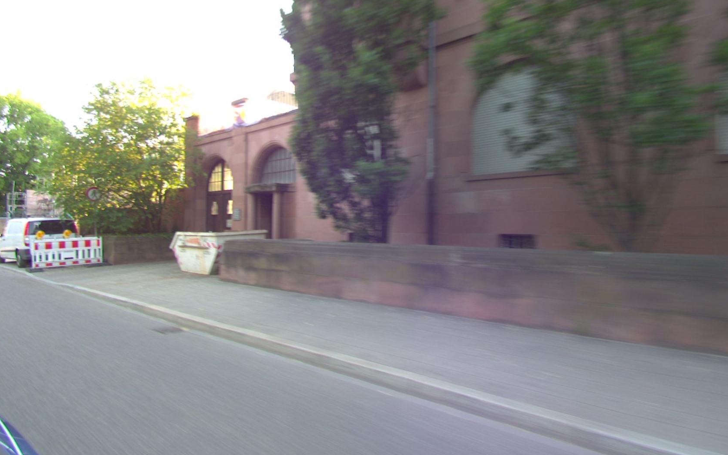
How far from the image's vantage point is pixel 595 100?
533 cm

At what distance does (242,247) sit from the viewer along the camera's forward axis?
1088 centimetres

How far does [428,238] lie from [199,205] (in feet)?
39.1

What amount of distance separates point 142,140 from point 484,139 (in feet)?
40.3

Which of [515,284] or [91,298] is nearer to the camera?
[515,284]

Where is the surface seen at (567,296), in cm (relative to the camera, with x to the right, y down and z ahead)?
(274, 90, 594)

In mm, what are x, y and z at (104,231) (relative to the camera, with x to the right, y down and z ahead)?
(-9998, 141, 16384)

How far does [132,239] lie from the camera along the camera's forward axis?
55.3 ft

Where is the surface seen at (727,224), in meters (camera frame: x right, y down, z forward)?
(5.85, -0.05, 7.13)

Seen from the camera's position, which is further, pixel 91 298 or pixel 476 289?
pixel 91 298

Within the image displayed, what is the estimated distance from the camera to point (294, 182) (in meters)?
14.9

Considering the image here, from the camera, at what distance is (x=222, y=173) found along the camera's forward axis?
58.9 ft

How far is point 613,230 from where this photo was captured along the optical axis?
8.14 meters

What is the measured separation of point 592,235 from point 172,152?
16.0 metres

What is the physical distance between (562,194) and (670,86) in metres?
4.31

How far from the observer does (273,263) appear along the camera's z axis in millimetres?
10046

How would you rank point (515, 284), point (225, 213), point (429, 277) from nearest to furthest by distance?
point (515, 284), point (429, 277), point (225, 213)

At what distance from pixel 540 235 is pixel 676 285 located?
3.81 metres

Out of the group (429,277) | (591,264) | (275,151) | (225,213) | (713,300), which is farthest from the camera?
(225,213)

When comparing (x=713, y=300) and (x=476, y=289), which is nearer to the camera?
(x=713, y=300)

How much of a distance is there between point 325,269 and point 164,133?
1074 cm

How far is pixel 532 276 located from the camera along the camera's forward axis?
6206mm

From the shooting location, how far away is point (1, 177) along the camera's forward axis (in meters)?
48.5
